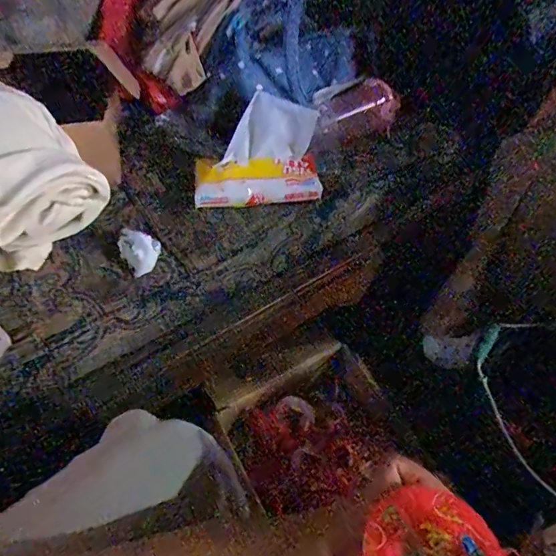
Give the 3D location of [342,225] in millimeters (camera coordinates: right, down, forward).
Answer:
(93, -75, 652)

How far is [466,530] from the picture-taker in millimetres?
242

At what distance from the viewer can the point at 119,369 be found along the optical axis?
0.530 metres

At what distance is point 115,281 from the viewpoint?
543mm

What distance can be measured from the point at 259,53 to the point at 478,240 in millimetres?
453

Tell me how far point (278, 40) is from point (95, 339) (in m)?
0.543

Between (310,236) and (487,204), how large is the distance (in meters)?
0.270

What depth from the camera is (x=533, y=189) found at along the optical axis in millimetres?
645

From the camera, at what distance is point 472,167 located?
0.691 meters

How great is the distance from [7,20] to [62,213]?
0.690 feet

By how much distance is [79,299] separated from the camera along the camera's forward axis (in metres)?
0.523

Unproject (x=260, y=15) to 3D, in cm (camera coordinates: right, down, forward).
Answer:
(-2.7, -41.6, 71.8)

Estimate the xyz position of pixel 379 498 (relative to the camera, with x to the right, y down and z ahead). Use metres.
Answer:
(0.056, 0.122, 0.251)

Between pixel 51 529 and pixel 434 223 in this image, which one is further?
pixel 434 223

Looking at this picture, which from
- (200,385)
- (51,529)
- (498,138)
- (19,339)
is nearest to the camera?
(51,529)

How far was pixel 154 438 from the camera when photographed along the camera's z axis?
1.159 ft

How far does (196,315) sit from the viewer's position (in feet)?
1.856

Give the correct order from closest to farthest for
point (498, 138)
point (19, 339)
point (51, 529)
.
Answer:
1. point (51, 529)
2. point (19, 339)
3. point (498, 138)

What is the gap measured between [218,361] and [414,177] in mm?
410

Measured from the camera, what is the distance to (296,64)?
0.740 metres

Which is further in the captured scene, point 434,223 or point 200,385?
point 434,223

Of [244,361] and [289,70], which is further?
[289,70]

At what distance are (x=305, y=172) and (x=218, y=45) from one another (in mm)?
275
